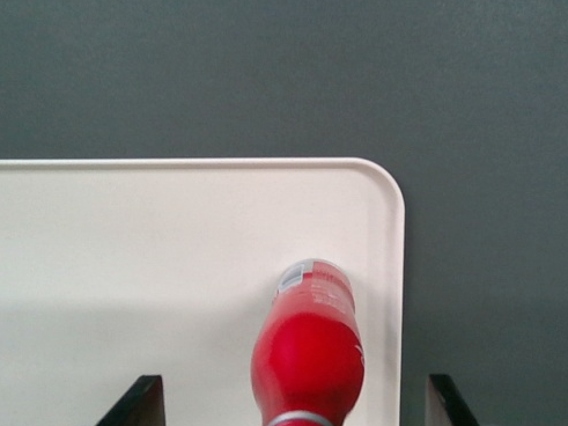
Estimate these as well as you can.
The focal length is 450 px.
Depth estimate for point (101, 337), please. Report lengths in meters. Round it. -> 0.32
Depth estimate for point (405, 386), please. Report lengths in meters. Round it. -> 0.31
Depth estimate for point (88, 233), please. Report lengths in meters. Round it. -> 0.31
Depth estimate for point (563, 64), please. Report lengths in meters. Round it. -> 0.28
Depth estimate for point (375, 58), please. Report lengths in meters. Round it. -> 0.29
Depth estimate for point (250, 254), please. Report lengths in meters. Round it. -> 0.31
